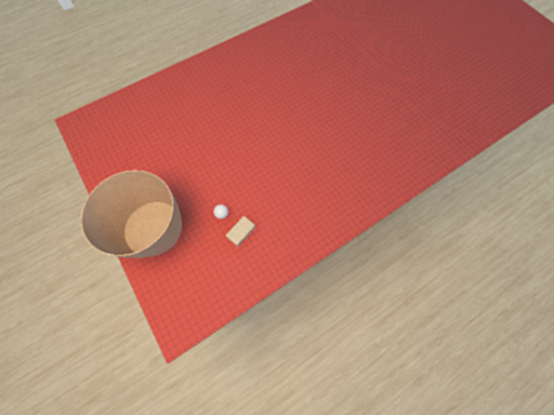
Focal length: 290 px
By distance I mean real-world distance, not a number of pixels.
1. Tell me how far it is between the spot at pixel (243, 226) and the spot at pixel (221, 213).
Approximately 8 cm.
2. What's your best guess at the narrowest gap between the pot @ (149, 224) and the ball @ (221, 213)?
Approximately 10 cm.
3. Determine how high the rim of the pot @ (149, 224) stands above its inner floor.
Approximately 16 cm.
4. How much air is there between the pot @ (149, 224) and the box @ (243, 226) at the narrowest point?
Approximately 13 cm.
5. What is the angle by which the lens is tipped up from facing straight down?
Approximately 20°.
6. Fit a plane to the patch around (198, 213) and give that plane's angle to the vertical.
Approximately 90°.
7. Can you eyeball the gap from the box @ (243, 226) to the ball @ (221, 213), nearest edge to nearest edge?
Approximately 4 cm.
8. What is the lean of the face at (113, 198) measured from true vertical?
Approximately 9°.
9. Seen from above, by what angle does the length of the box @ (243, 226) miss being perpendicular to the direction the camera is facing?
Approximately 50°.
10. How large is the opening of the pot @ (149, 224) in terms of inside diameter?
Approximately 23 cm.
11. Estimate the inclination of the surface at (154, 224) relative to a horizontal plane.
Approximately 0°.
